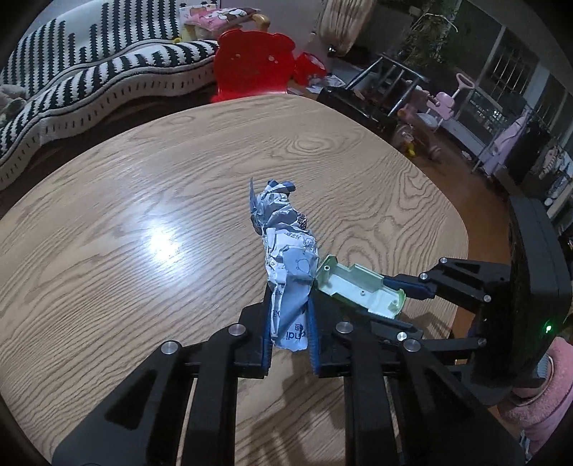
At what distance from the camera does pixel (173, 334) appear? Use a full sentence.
Seen from the camera, pixel (173, 334) lies at a depth of 14.5 centimetres.
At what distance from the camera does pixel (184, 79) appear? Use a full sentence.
Seen from the camera, pixel (184, 79) lies at a depth of 63.8 centimetres.
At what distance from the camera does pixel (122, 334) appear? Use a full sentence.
Seen from the camera, pixel (122, 334) lies at a depth of 12.9 centimetres.
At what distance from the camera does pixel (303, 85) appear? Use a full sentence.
Seen from the camera, pixel (303, 85) lies at a depth of 182.8 centimetres.
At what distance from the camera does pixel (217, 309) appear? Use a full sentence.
Seen from the camera, pixel (217, 309) lies at a depth of 16.7 centimetres.
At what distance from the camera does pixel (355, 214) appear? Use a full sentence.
Seen from the camera, pixel (355, 214) lies at a depth of 26.5 centimetres.
